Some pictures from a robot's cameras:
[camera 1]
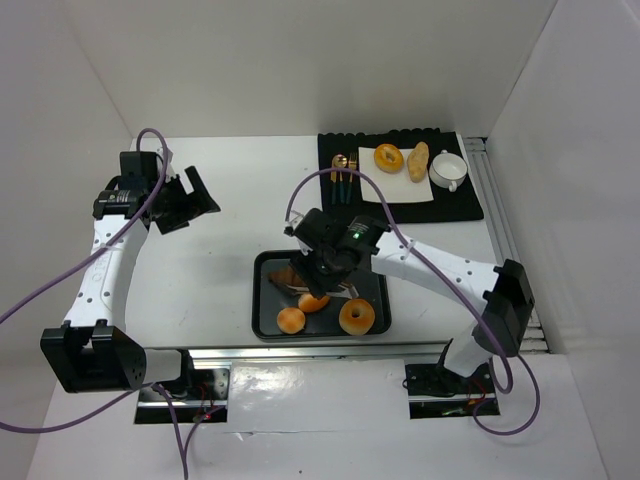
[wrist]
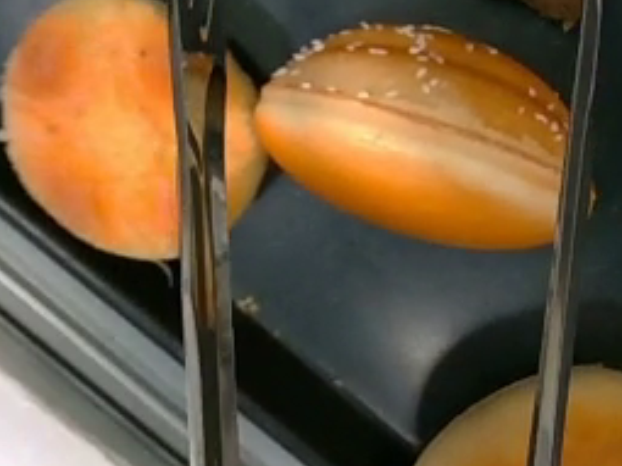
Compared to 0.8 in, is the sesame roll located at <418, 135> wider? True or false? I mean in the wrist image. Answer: True
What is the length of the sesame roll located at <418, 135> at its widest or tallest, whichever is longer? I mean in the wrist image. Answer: Based on the photo, the length of the sesame roll located at <418, 135> is estimated at 3 in.
